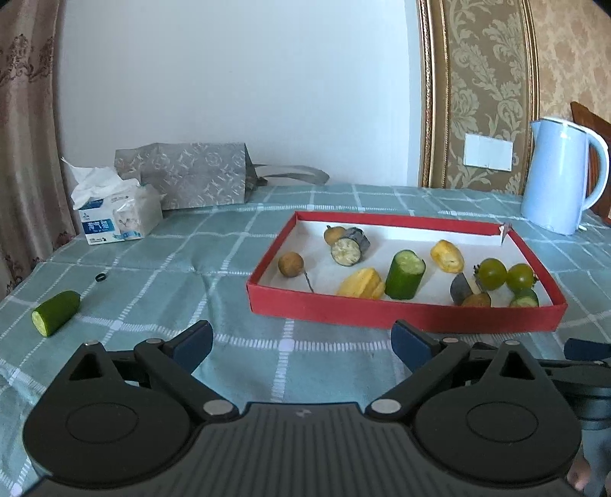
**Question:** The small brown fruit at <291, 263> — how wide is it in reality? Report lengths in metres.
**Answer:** 0.027 m

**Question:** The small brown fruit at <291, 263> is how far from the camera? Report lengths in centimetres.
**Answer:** 30.1 cm

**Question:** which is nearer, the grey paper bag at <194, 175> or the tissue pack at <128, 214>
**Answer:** the tissue pack

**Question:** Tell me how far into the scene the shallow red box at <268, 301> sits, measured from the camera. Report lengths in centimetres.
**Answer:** 24.7 cm

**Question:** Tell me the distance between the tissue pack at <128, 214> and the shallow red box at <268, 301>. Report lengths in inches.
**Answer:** 12.1 in

